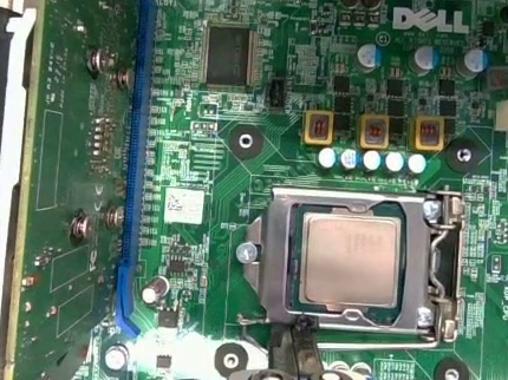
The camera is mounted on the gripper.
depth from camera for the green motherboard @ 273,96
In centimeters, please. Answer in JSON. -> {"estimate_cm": 15.8}
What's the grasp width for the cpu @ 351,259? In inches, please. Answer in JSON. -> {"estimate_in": 1.2}
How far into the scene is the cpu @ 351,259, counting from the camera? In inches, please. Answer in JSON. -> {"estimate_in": 6.1}
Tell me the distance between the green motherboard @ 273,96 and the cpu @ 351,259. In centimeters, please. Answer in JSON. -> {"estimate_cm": 6.0}
